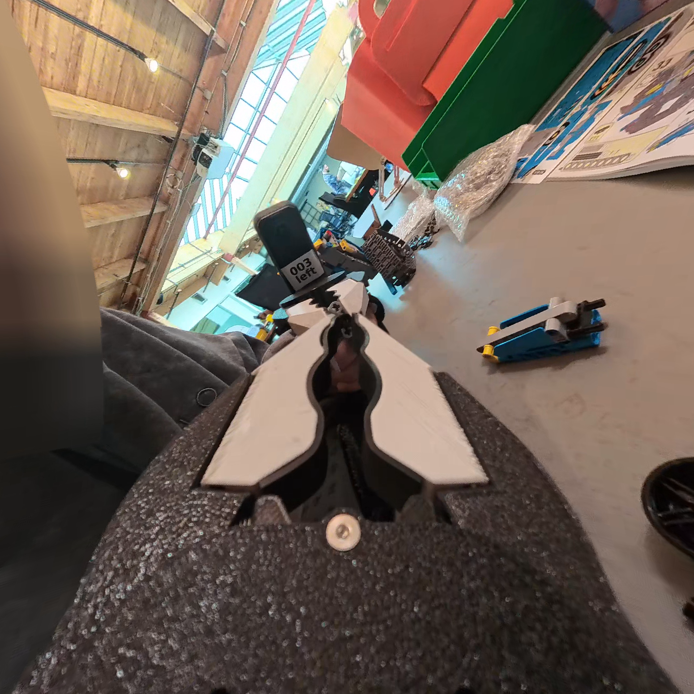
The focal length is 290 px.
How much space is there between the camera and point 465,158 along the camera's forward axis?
394 mm

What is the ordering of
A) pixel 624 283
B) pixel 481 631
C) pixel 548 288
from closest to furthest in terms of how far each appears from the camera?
pixel 481 631 → pixel 624 283 → pixel 548 288

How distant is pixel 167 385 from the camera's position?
317 millimetres

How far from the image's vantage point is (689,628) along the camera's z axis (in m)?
0.09

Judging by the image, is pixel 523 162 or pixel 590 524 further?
pixel 523 162

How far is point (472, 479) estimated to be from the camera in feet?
0.21

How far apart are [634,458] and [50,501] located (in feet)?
1.20

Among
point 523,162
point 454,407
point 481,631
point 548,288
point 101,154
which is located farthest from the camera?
point 101,154

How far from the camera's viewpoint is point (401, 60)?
52.2 centimetres

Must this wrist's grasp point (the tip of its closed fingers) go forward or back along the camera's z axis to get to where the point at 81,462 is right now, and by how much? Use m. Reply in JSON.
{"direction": "forward", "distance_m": 0.093}

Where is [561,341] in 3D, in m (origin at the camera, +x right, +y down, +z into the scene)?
(0.120, -0.003, 0.163)

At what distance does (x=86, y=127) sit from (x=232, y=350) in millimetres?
4293

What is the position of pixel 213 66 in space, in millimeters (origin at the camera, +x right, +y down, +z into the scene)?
(-1775, -3721, 3860)

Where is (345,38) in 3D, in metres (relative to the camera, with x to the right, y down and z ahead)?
(-0.031, -4.872, 4.593)

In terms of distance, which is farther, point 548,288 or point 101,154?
point 101,154

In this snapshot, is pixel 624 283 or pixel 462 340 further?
pixel 462 340

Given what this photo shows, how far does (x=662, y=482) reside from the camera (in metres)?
0.10

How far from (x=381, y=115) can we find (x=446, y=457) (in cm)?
79.2

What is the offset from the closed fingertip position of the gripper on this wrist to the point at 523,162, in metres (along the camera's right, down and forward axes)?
(0.212, -0.206, 0.197)

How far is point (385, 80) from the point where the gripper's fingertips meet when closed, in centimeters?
64.7

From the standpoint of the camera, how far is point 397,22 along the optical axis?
0.50m

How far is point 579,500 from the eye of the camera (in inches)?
5.01

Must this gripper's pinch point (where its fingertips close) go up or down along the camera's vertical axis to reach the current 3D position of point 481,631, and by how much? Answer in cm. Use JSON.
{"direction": "down", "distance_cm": 5.5}

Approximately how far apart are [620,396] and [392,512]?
0.16 m

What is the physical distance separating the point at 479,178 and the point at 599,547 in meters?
0.36

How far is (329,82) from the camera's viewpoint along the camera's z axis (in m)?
4.82

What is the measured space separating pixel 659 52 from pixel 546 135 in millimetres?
99
